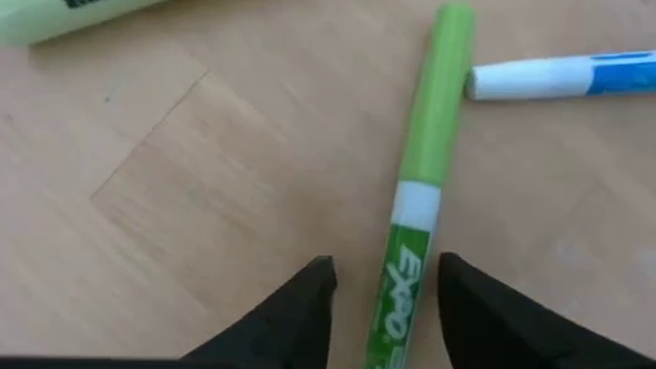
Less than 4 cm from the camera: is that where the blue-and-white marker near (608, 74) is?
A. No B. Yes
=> A
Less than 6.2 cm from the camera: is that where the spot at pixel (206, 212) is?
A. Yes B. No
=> B
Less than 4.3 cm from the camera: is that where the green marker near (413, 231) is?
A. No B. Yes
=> A
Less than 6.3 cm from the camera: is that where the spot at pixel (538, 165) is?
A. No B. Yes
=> A
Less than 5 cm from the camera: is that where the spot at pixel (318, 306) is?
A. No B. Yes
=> A
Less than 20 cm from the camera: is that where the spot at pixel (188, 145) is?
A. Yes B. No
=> A
